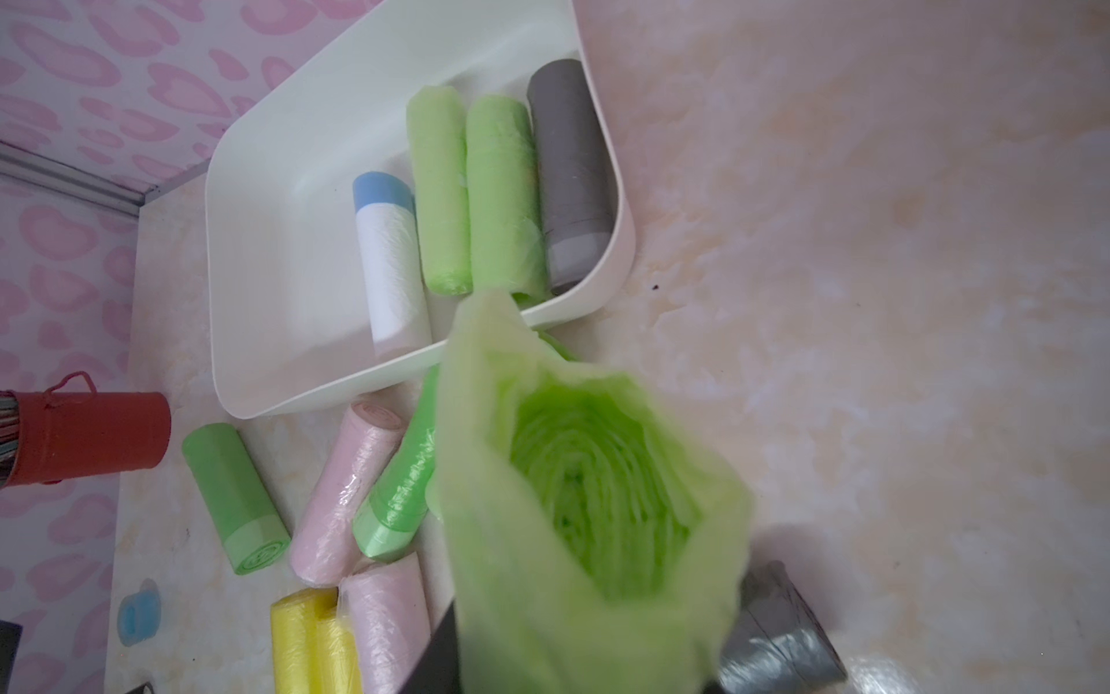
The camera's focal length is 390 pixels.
If x-coordinates increased from the right edge toward the left edge, would the grey roll located at <576, 203> have a higher x-coordinate than the green roll located at <252, 531>? no
From the camera's view, can you rule out the blue cap located at <376, 186> being to the left of the grey roll located at <576, 203>? no
